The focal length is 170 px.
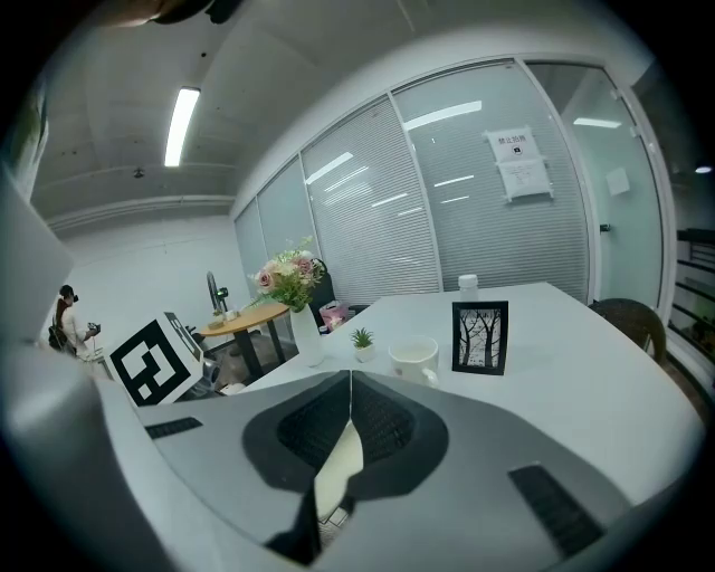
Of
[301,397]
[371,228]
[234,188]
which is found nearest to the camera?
[301,397]

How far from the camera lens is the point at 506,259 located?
0.856m

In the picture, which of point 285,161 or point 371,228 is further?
point 285,161

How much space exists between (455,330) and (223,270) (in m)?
3.605

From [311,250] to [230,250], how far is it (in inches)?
87.90

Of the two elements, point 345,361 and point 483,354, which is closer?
point 483,354

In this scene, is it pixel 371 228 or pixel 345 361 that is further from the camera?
pixel 371 228

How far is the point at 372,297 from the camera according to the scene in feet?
4.839

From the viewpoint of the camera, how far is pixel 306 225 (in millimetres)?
1721

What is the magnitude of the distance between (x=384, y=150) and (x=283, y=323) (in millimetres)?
2586

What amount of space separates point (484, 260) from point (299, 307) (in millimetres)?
1136

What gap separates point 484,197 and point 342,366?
4.067 ft

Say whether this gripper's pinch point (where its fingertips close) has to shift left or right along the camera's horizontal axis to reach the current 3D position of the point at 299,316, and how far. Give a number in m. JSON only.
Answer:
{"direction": "left", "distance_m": 0.145}

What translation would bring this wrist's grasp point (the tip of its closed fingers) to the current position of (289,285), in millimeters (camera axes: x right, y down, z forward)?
(-140, -59, 262)

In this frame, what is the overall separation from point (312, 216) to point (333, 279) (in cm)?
69.7

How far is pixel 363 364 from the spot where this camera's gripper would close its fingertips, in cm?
37.1

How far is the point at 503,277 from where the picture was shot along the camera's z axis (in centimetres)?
88.8

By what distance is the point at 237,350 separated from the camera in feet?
8.001

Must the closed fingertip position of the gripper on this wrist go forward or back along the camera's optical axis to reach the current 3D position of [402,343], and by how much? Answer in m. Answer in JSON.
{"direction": "forward", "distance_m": 0.247}

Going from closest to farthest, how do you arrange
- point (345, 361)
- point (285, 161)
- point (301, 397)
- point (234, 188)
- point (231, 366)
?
point (301, 397) → point (345, 361) → point (285, 161) → point (231, 366) → point (234, 188)

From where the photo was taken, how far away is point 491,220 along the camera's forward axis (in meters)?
0.858

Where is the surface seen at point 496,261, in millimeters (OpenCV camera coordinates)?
(914, -168, 894)

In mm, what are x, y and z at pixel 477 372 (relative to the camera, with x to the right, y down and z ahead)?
(261, 180, 290)

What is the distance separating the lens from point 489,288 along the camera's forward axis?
76.4 centimetres

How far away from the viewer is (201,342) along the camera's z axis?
2.296 metres

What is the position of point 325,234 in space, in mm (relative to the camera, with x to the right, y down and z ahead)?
(-288, -532, 1605)

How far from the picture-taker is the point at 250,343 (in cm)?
141.9
